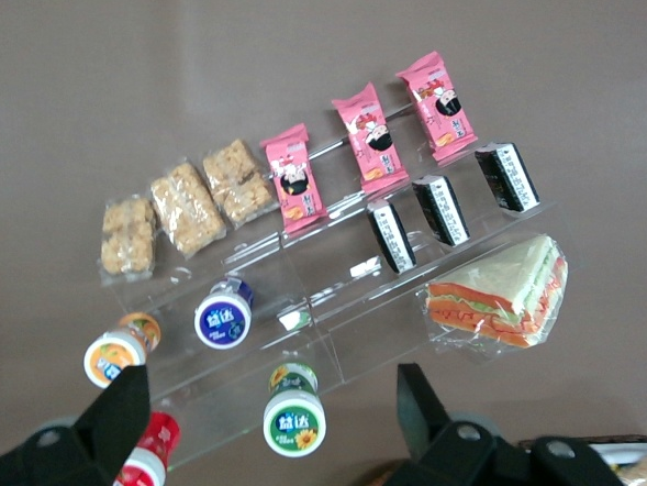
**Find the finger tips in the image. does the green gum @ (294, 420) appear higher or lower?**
lower

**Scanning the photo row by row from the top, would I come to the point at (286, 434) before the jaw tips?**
no

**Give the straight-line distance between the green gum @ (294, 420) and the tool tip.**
24.5 cm

